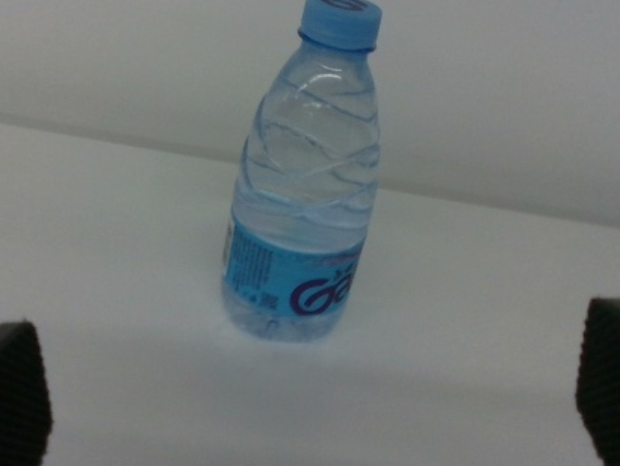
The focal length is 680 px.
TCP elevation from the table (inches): 5.8
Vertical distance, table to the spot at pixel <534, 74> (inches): 3.9
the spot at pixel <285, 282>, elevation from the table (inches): 2.2
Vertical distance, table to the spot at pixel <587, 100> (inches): 3.4
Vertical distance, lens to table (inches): 9.1
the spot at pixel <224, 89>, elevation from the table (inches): 1.7
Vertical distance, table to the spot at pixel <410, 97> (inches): 2.5
